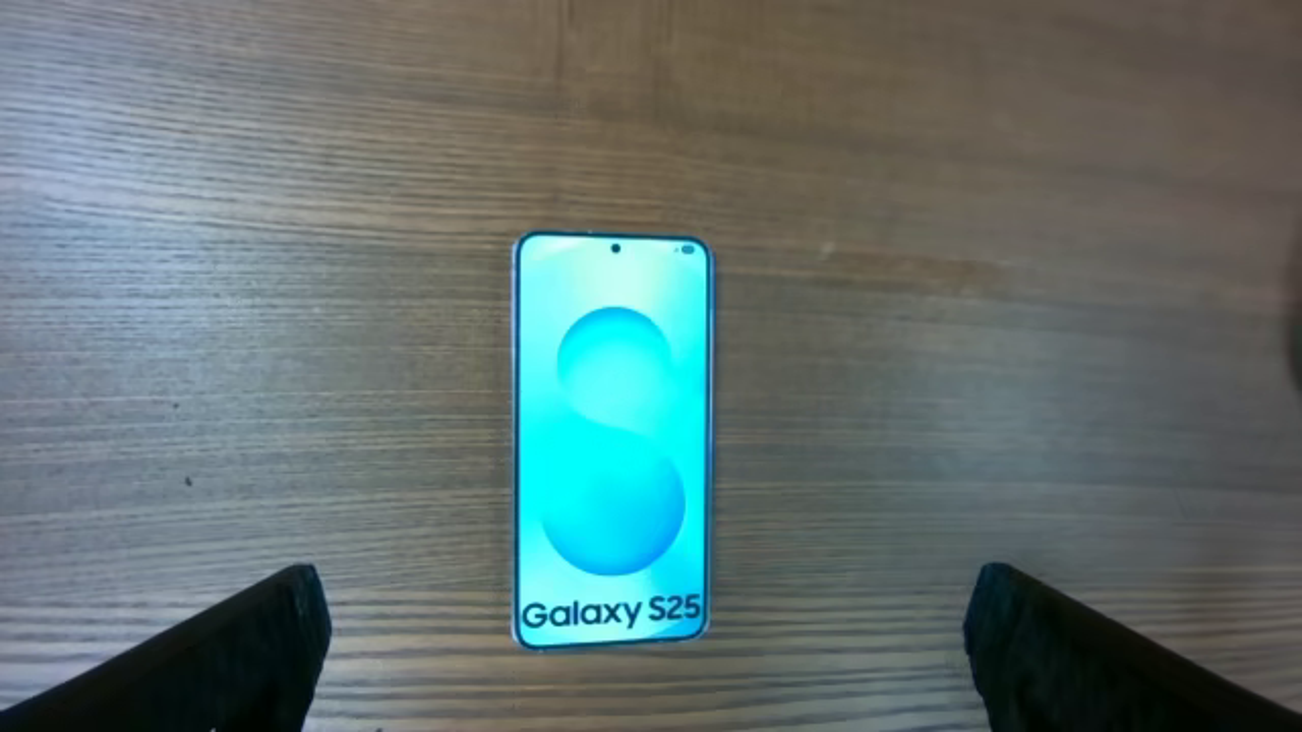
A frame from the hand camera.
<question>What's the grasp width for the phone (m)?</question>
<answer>Best guess: 0.069 meters.</answer>
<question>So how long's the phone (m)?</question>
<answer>I'd guess 0.144 meters.</answer>
